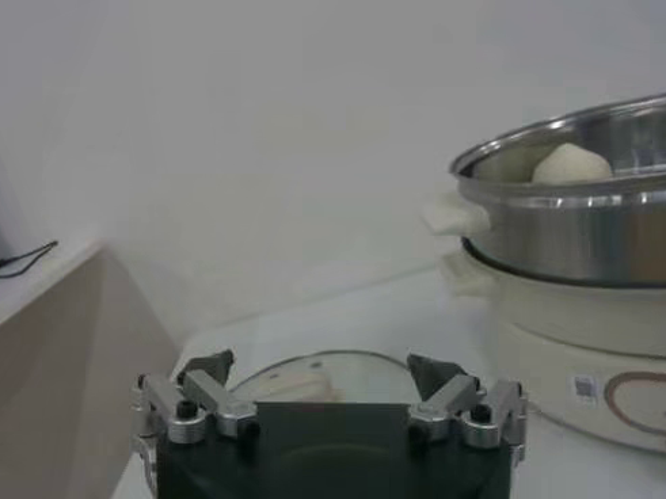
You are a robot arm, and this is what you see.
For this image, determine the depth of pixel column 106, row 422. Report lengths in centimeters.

roughly 81 centimeters

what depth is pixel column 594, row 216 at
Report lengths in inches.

roughly 11 inches

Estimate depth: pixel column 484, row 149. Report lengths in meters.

roughly 0.48 meters

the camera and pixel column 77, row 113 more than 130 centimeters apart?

no

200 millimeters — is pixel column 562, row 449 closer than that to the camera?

no

